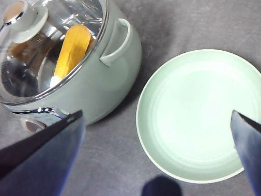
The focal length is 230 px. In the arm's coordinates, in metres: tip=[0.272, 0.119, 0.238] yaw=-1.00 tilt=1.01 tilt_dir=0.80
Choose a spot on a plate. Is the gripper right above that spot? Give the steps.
Plate: at (205, 113)
Spot straight below the gripper: (210, 180)
Gap right in the image ≈ 0.002 m
Gap up in the image ≈ 0.094 m
Image right, in the arm's axes = (cos(yaw), sin(yaw)) = (cos(-1.00), sin(-1.00)) = (0.540, -0.841)
Image up, in the arm's axes = (-sin(yaw), cos(yaw)) = (0.841, 0.540)
Move = gap right · image right + gap up · image up = 0.002 · (0.540, -0.841) + 0.094 · (0.841, 0.540) = (0.080, 0.049) m
Goal = tip + move = (0.272, 0.119) + (0.080, 0.049) = (0.352, 0.168) m
Length of the move = √(0.080² + 0.049²) = 0.094 m
Lined up (within 0.02 m)? 0.094 ≥ 0.02, so no
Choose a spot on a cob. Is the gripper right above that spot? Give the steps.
Cob: at (73, 51)
Spot straight below the gripper: (210, 180)
Gap right in the image ≈ -0.210 m
Gap up in the image ≈ 0.210 m
Image right, in the arm's axes = (cos(yaw), sin(yaw)) = (cos(-1.00), sin(-1.00)) = (0.540, -0.841)
Image up, in the arm's axes = (-sin(yaw), cos(yaw)) = (0.841, 0.540)
Move = gap right · image right + gap up · image up = -0.210 · (0.540, -0.841) + 0.210 · (0.841, 0.540) = (0.063, 0.290) m
Goal = tip + move = (0.272, 0.119) + (0.063, 0.290) = (0.335, 0.409) m
Length of the move = √(0.063² + 0.290²) = 0.297 m
Lined up (within 0.02 m)? 0.297 ≥ 0.02, so no
